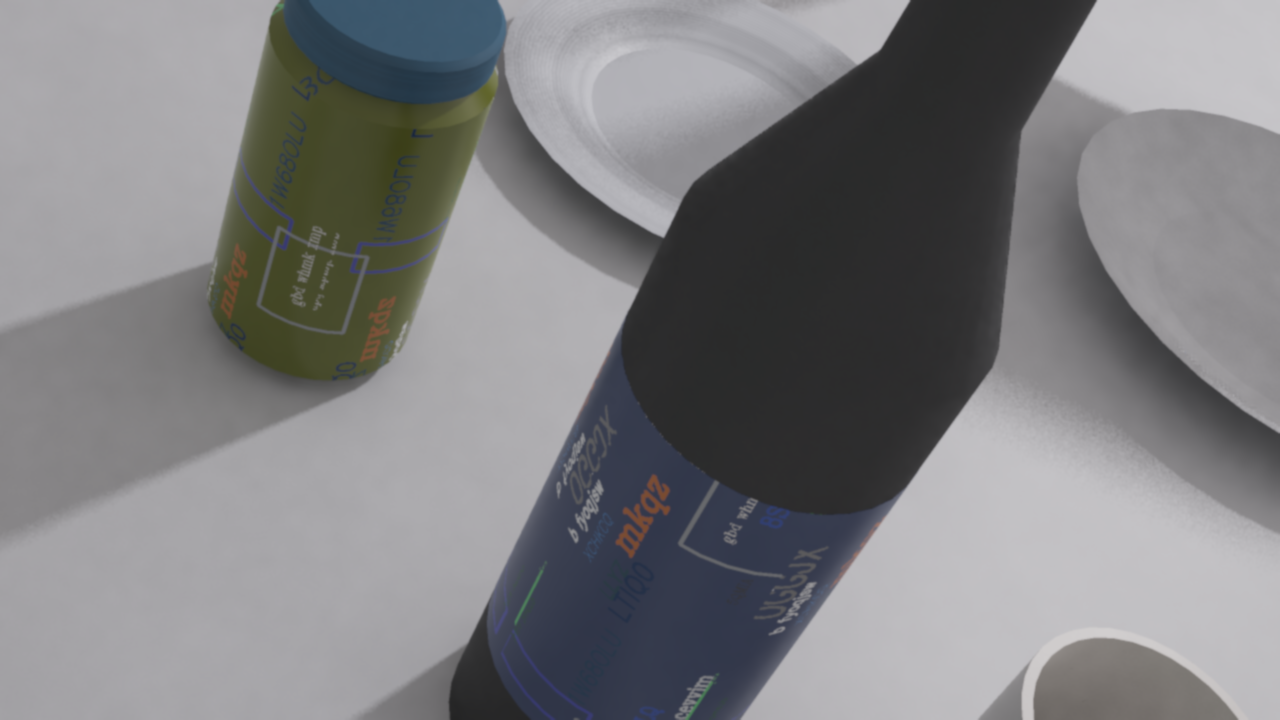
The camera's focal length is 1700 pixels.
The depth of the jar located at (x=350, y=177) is 0.480 meters.
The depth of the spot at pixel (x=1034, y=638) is 0.579 meters.
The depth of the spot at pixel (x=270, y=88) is 0.478 meters.
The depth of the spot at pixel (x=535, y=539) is 0.424 meters.
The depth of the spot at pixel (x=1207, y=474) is 0.673 meters.
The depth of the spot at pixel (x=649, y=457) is 0.373 meters.
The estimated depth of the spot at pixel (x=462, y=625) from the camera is 0.502 meters.
